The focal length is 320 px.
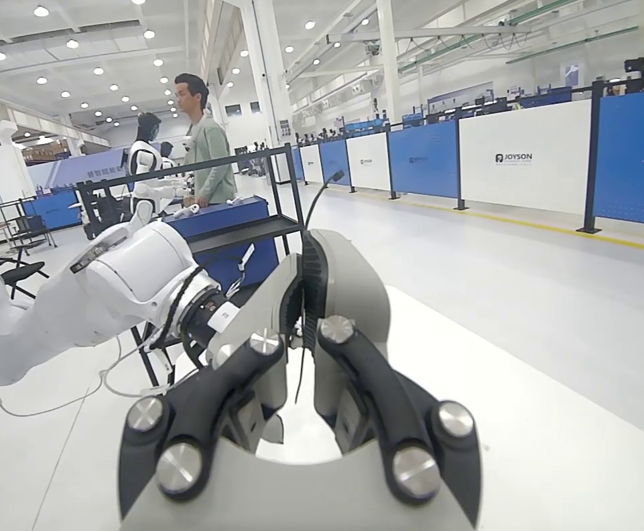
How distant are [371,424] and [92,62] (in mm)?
7411

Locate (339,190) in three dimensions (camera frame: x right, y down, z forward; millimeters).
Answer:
(398, -1370, 5931)

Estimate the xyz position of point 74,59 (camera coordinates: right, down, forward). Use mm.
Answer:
(-4207, -3543, 4781)

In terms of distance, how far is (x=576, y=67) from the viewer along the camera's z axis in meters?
4.38

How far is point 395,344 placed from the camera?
67.7cm

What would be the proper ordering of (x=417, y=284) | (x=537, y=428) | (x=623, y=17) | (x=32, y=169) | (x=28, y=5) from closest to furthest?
1. (x=537, y=428)
2. (x=417, y=284)
3. (x=28, y=5)
4. (x=623, y=17)
5. (x=32, y=169)

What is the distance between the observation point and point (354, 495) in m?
0.06

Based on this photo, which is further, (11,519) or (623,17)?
(623,17)

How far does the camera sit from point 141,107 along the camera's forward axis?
5.75 metres

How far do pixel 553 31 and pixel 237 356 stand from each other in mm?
6724

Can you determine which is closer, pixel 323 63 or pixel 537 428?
pixel 537 428

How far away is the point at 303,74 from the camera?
18.314 ft

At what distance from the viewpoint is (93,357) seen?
7.010 feet

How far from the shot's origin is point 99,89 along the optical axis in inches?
215.16

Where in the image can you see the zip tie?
[315, 201]

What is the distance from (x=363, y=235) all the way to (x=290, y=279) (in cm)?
343.3

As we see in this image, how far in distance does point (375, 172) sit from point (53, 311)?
188.08 inches

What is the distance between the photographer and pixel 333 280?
0.10 m
